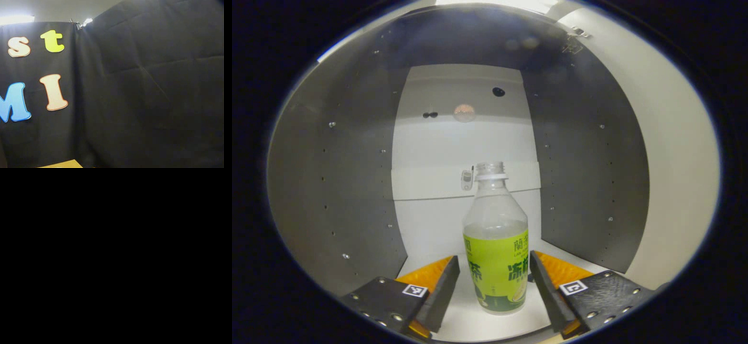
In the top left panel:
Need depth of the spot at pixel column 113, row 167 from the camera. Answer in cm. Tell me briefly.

Approximately 73.7 cm.

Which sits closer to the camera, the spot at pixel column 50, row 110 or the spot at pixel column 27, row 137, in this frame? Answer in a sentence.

The spot at pixel column 27, row 137 is closer to the camera.

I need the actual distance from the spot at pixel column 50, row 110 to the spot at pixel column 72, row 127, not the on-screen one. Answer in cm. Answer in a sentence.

I get 20.6 cm.

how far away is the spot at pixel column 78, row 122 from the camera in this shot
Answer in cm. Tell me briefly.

Depth: 91.4 cm.

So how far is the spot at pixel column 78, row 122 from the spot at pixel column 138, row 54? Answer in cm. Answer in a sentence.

It's about 64.1 cm.

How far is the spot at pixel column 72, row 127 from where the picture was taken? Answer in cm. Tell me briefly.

Roughly 88.2 cm from the viewpoint.

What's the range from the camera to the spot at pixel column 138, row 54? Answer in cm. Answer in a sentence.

It's about 79.6 cm away.

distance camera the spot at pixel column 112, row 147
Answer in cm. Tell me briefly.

Close to 77.7 cm.

